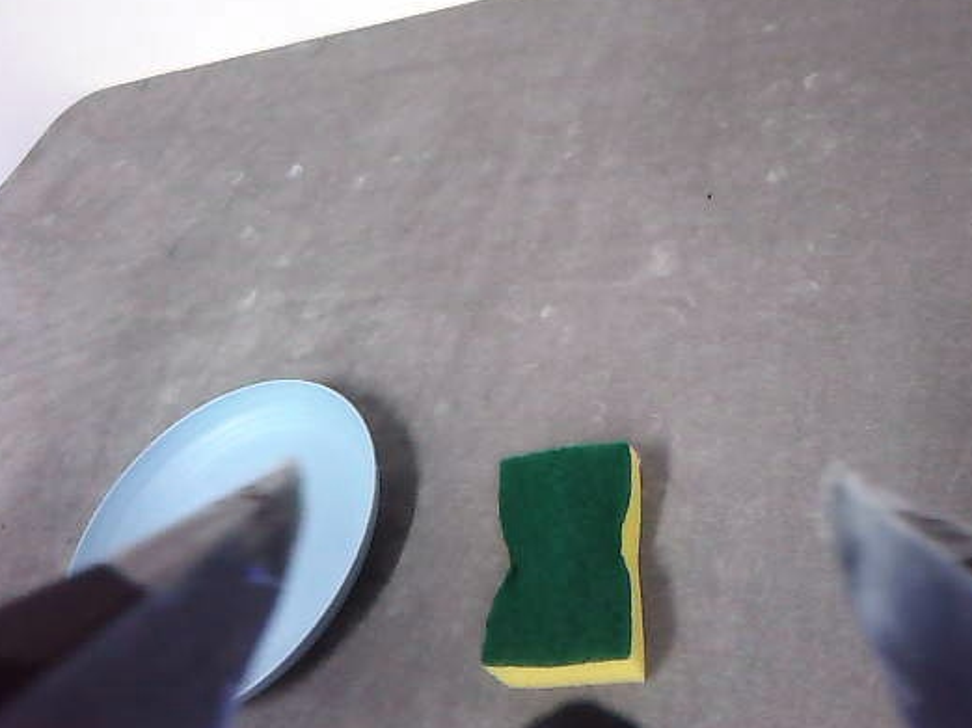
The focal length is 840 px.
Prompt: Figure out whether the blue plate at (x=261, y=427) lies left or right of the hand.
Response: left

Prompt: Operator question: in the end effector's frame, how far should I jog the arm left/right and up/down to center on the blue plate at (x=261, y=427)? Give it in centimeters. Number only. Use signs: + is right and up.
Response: (-19, -18)

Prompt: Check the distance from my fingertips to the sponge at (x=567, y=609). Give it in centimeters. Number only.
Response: 24

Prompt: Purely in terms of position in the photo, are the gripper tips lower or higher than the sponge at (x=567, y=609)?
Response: higher

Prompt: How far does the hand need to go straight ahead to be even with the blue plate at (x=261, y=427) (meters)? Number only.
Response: 0.35

